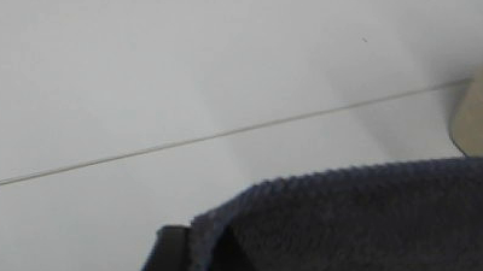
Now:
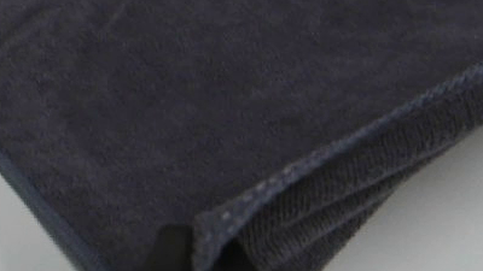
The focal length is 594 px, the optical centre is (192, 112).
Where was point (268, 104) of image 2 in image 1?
out of view
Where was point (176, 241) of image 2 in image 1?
on the gripper
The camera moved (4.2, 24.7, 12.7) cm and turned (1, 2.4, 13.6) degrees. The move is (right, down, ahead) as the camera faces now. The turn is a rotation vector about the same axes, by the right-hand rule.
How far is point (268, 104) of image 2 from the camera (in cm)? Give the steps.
Same point in image 1: out of view, so can't triangulate
Estimated depth: about 27.3 cm
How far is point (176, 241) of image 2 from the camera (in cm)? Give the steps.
Same point in image 1: it moves with the camera, so can't triangulate
Estimated depth: about 10.8 cm
